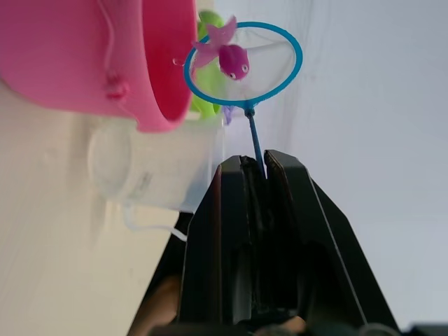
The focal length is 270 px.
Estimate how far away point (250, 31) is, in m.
0.169
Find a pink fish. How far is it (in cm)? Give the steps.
Position in the image: (234, 61)
Edges: (194, 61), (240, 46)
Apparent size = √((240 - 194)² + (61 - 46)²) = 48 px
Actual size ≈ 2.7 cm
Depth = focal length · actual size / apparent size = 270 · 2.7 / 48 = 15.2 cm
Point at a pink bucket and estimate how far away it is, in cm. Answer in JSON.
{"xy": [99, 57], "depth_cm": 11.9}
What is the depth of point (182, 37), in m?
0.193
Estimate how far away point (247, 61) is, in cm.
15.5
